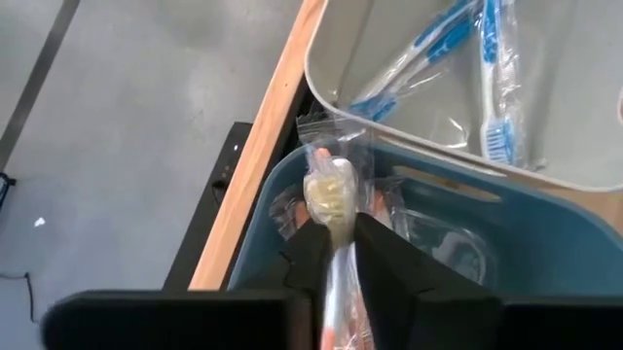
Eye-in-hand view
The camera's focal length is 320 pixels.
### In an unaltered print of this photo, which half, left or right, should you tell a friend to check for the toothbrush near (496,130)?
right

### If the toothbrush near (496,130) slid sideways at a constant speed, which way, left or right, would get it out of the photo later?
left

